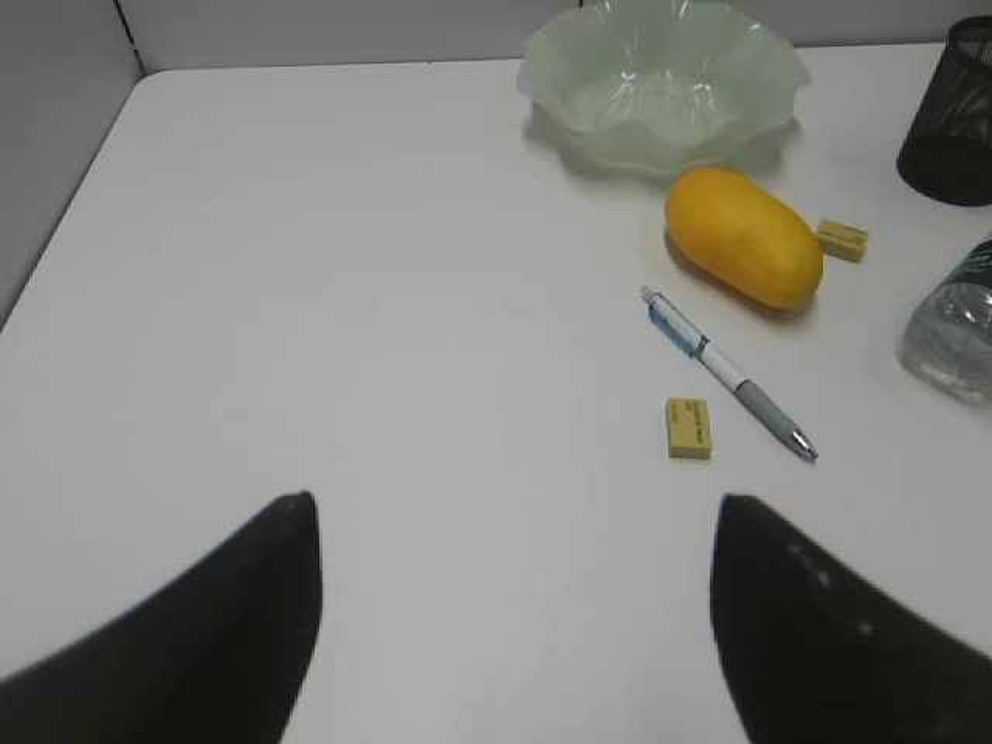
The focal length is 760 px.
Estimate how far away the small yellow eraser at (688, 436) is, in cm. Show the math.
True span ≈ 3.3 cm
Edge pixels: (688, 399), (688, 458)
Span in the image = 458 - 399 = 59 px
Distance from the camera = focal length × true span / span in the image = 760 × 3.3 / 59 = 42.5 cm
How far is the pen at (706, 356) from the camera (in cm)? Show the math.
True span ≈ 14.6 cm
Edge pixels: (641, 293), (814, 459)
Span in the image = √((814 - 641)² + (459 - 293)²) = 240 px
Distance from the camera = focal length × true span / span in the image = 760 × 14.6 / 240 = 46.2 cm
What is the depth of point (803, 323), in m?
0.476
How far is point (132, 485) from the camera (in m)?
0.408
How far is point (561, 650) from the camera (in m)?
0.346
